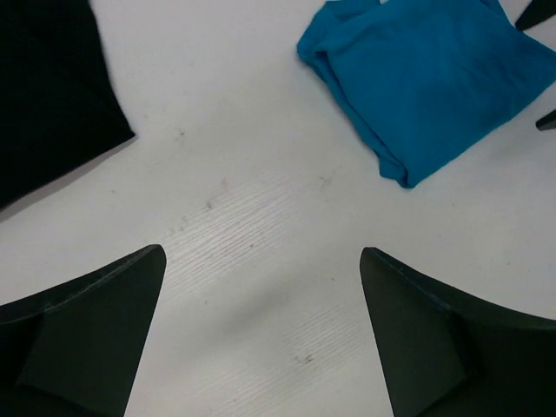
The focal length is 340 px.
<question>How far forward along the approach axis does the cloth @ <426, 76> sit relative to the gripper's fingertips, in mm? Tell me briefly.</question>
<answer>Around 262 millimetres forward.</answer>
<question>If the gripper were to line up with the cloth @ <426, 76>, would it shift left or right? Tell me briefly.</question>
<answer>Right, no doubt.</answer>
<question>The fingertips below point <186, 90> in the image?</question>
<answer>Yes.</answer>
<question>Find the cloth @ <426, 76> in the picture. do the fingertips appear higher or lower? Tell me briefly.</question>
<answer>In the picture, the fingertips appear lower than the cloth @ <426, 76>.</answer>
